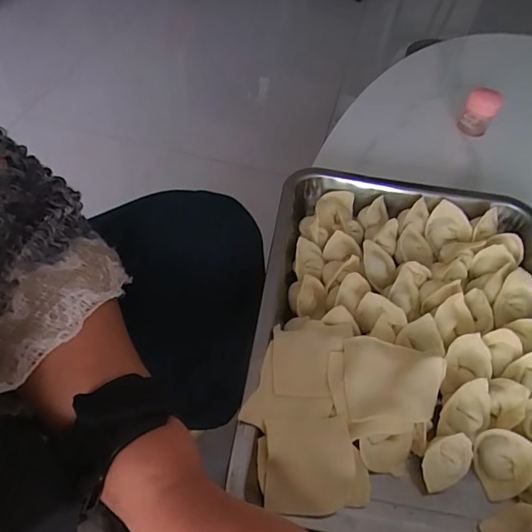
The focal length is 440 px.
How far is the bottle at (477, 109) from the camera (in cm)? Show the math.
Endpoints: (490, 88), (467, 135)
Physical span ≈ 6.8 cm
Span in the image = √((490 - 467)² + (135 - 88)²) = 52 px
Distance = focal length × physical span / span in the image = 440 × 6.8 / 52 = 57.5 cm
